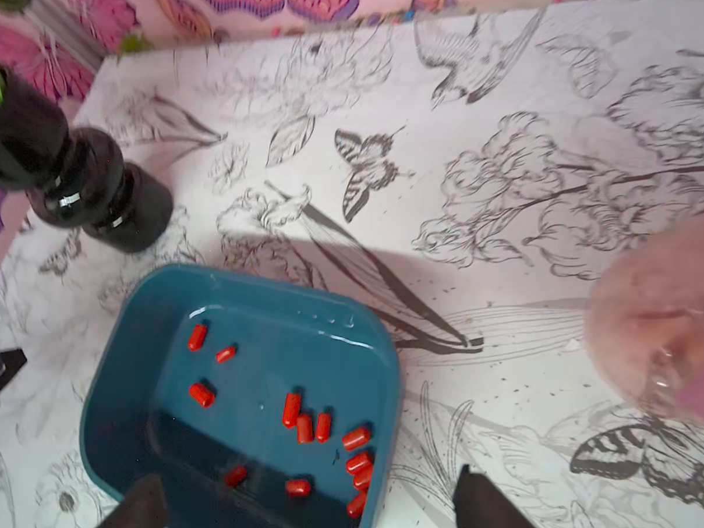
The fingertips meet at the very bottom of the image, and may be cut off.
1. Please report the up or down distance, in the wrist camera image, between the gripper's pointing line and the black vase at <9, 142>. Use centimetres. No need to be exact.
up by 4 cm
2. depth of the black vase at <9, 142>
Use centimetres. No need to be exact.
31 cm
3. How far must I translate sideways so my jaws align with the black vase at <9, 142>? Use centimetres. No need to be exact.
left by 24 cm
